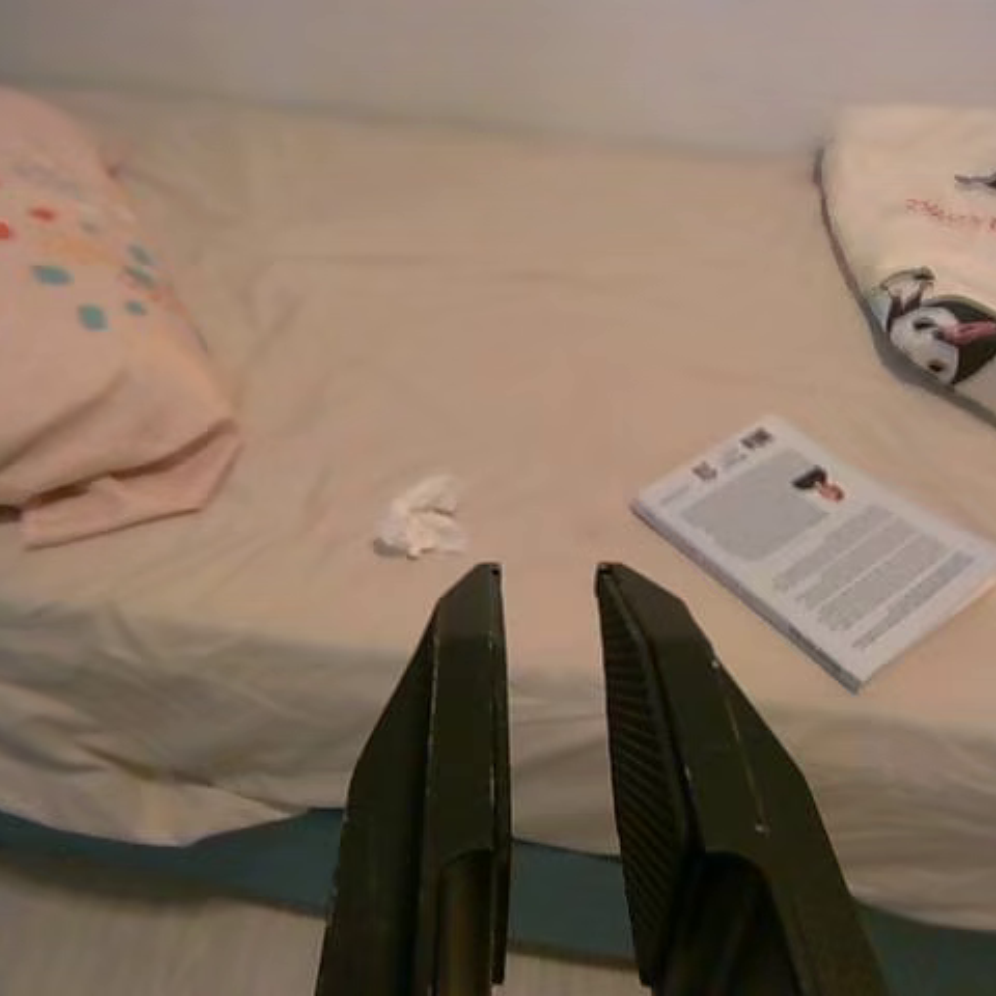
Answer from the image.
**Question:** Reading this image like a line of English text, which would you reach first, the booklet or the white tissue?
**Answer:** the white tissue

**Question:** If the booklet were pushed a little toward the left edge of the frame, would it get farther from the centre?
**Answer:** no

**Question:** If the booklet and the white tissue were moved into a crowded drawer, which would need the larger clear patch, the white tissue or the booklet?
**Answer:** the booklet

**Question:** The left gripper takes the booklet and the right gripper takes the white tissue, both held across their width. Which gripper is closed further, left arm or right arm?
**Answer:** right arm

